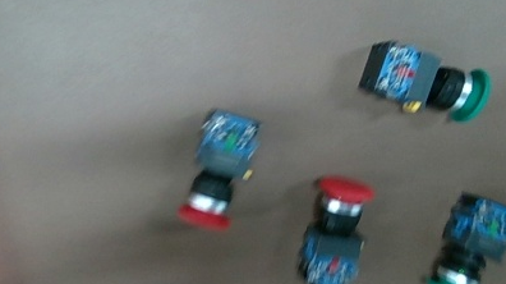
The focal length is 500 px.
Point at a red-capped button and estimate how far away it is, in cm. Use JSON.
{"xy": [340, 188], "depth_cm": 34.5}
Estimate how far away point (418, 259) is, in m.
0.389
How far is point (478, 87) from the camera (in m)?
0.337
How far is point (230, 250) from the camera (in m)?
0.375
